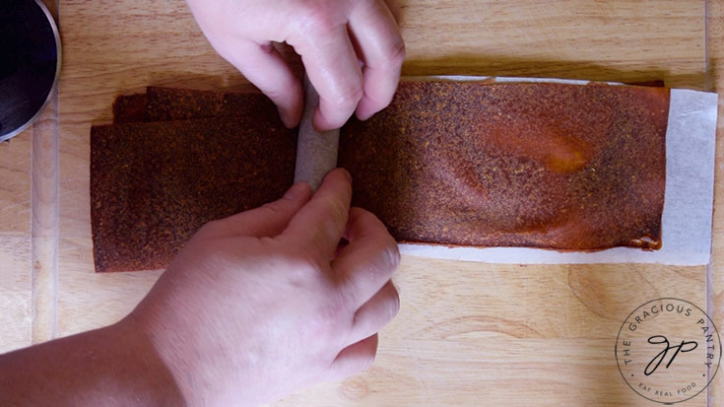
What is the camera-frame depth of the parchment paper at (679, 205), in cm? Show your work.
Opposite edges: (296, 163), (714, 176)
Actual size across the view ≈ 18.0 cm
Size in pixels = √((714 − 296)² + (176 − 163)²) = 418 px
Focal length ≈ 1220 px
Depth = focal length × actual size ÷ size in pixels = 1220 × 18.0 ÷ 418 = 52.5 cm
